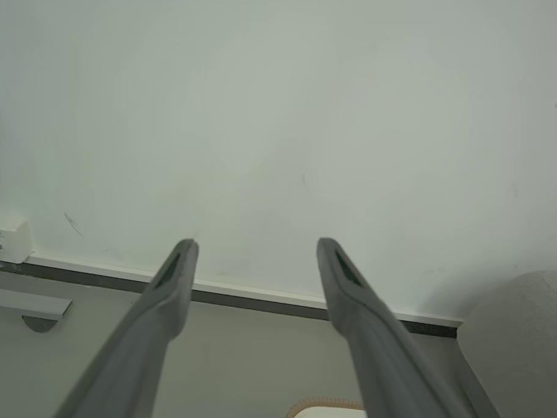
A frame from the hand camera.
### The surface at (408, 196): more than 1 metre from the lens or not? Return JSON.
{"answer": false}

